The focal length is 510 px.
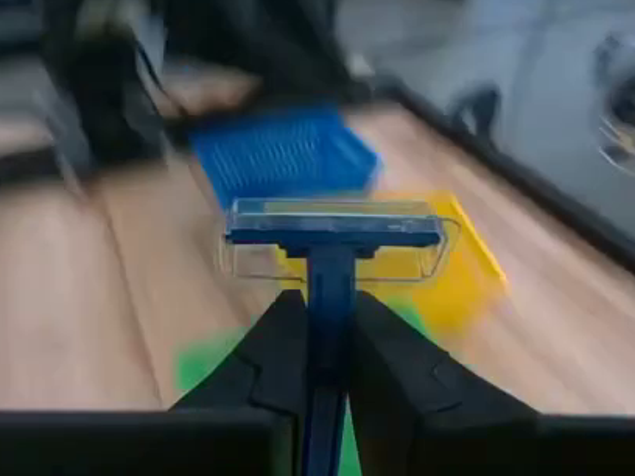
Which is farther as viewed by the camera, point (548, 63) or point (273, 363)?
point (548, 63)

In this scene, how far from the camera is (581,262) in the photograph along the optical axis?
45.2cm

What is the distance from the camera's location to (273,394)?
63mm

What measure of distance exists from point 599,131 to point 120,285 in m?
2.456

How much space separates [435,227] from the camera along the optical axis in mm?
101

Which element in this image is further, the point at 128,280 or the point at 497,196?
the point at 497,196

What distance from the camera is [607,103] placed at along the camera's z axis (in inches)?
99.91

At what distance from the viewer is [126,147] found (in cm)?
53.7

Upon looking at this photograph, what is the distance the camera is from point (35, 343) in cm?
36.5

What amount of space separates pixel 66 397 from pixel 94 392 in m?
0.018

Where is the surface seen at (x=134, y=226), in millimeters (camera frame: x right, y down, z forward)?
(-174, -11, 470)

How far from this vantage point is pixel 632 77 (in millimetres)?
2710

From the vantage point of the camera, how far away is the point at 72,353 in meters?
0.359

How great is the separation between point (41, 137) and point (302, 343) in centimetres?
59.6

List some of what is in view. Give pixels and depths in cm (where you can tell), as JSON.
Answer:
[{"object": "blue bin", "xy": [276, 151], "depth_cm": 51.4}, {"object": "yellow bin", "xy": [463, 274]}, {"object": "dark blue razor", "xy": [333, 241], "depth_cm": 9.8}]

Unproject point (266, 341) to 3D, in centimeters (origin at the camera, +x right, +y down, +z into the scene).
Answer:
(-0.8, 1.6, 7.9)

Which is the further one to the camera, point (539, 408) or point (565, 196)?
point (565, 196)

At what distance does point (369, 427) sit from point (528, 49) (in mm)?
3488
